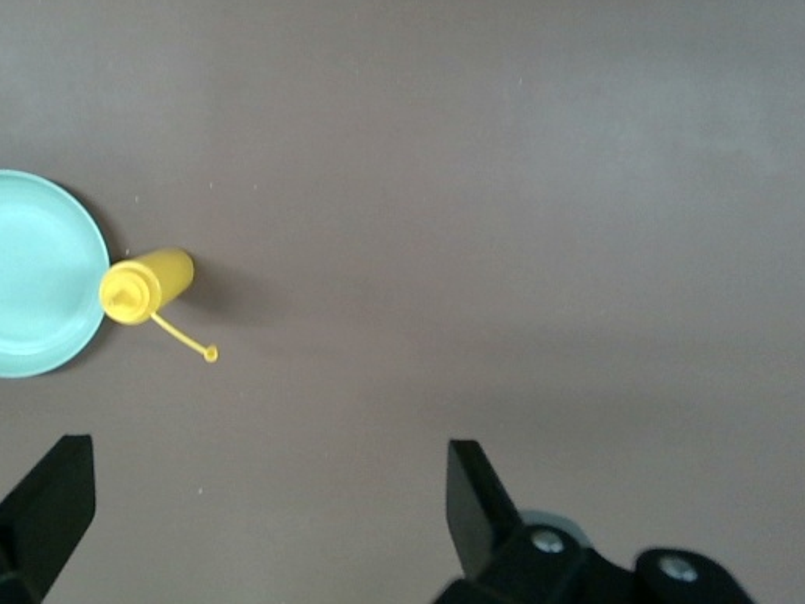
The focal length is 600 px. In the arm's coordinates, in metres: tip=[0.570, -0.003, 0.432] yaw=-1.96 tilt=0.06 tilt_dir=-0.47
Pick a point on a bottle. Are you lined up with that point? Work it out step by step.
Bottle: at (147, 290)
Going straight down, the gripper lands at: (298, 270)
Offset right in the picture ≈ -0.110 m
Offset up in the picture ≈ 0.005 m (measured parallel to the ground, though from here the point appears below the landing spot)
Picture right, in the arm's axes = (cos(yaw), sin(yaw)) = (cos(-1.96), sin(-1.96)) = (-0.379, -0.925)
Picture up, in the arm's axes = (-sin(yaw), cos(yaw)) = (0.925, -0.379)
Move = offset right × picture right + offset up × picture up = -0.110 × (-0.379, -0.925) + 0.005 × (0.925, -0.379) = (0.046, 0.100) m
New position = tip + move = (0.570, -0.003) + (0.046, 0.100) = (0.616, 0.097) m
Distance to move = √(0.046² + 0.100²) = 0.110 m
Lined up (within 0.02 m)? 0.110 ≥ 0.02, so no
